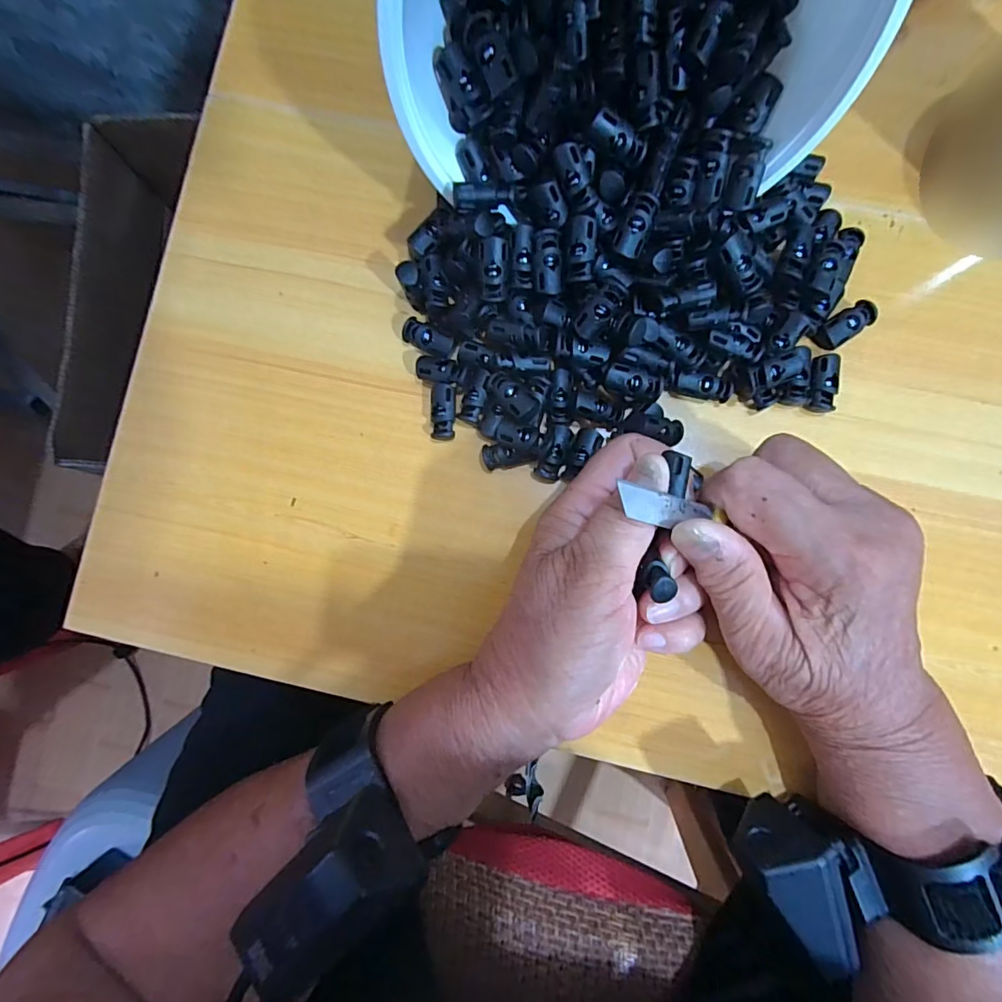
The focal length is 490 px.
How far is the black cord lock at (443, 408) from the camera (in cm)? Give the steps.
Endpoints: (443, 383), (443, 441)
Physical size ≈ 2.9 cm
Size in the image = 441 - 383 = 58 px
Depth = focal length · physical size / size in the image = 490 · 2.9 / 58 = 24.5 cm
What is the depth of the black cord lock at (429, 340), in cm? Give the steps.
Endpoints: (403, 325), (453, 355)
Physical size ≈ 3.0 cm
Size in the image = √((453 - 403)² + (355 - 325)²) = 58 px
Depth = focal length · physical size / size in the image = 490 · 3.0 / 58 = 25.3 cm
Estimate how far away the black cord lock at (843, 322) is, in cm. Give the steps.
Endpoints: (815, 345), (874, 305)
Physical size ≈ 3.5 cm
Size in the image = √((874 - 815)² + (345 - 305)²) = 71 px
Depth = focal length · physical size / size in the image = 490 · 3.5 / 71 = 24.2 cm
